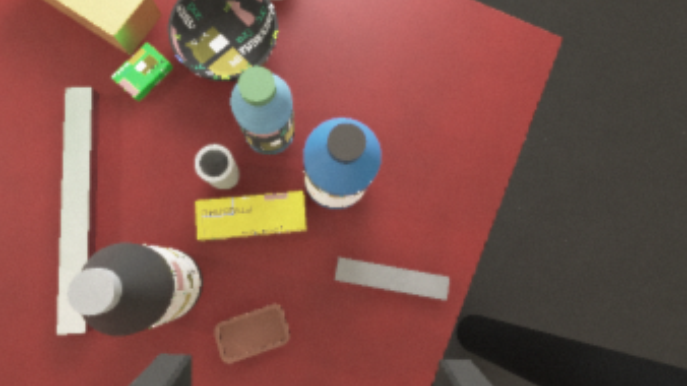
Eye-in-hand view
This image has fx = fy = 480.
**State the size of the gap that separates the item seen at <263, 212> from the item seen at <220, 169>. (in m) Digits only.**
0.01

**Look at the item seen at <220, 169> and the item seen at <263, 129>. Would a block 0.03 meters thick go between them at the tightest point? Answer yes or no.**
No.

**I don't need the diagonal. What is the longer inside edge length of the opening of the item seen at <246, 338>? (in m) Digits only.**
0.06

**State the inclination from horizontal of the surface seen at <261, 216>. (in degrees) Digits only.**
0

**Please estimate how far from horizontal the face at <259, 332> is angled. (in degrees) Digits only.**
0

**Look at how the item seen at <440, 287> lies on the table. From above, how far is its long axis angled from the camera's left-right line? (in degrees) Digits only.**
10

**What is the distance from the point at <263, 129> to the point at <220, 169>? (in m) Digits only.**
0.10

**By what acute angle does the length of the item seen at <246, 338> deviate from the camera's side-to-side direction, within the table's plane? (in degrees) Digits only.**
18

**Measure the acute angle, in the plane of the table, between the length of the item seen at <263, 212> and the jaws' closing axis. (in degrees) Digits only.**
7

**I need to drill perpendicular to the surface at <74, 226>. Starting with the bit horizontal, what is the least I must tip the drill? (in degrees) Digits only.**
90

